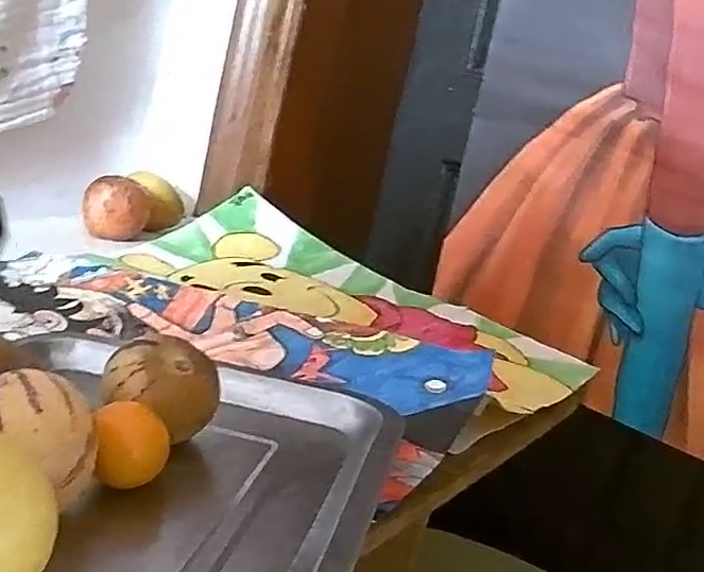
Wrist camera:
Pixel (x=169, y=373) to pixel (x=365, y=280), how far? Roughly is fine. Use a full sentence. The actual distance between pixel (x=169, y=373) and pixel (x=365, y=280) is close to 394 mm.
Give me the depth of pixel (x=216, y=80). Roughly is fine. Use a full sentence. In camera coordinates, pixel (x=216, y=80) has a depth of 771 mm.
What's the front-to-back distance from pixel (x=169, y=373) to pixel (x=365, y=280), relative to the camera? Roughly is fine. Use a full sentence. Measured from the camera, pixel (x=365, y=280) sits behind pixel (x=169, y=373) by 383 mm.
how far away is pixel (x=139, y=391) from pixel (x=151, y=284)
Roughly is fine. Use a full sentence. Measured in 3D, the distance from pixel (x=151, y=284) to pixel (x=139, y=391) is 220 mm.
how much deeper in the frame is pixel (x=447, y=47) than pixel (x=139, y=391)
Roughly is fine. Use a full sentence. Pixel (x=447, y=47) is farther from the camera than pixel (x=139, y=391) by 581 mm.
Estimate how far from the lens pixel (x=151, y=284) is. Roughly is fine. Use a full sentence. The camera depth at pixel (x=151, y=284) is 511 mm.
Tell me how far into the scene pixel (x=543, y=388) sits, measured from the camera. Roughly is fine. Use a full sentence. Relative to the camera, pixel (x=543, y=388) sits at a depth of 543 mm.
Report the point-to-point distance between pixel (x=447, y=47) and pixel (x=216, y=80). Roughly is fine. Use a full sentence. The segment joining pixel (x=447, y=47) and pixel (x=216, y=80) has a length of 273 mm.
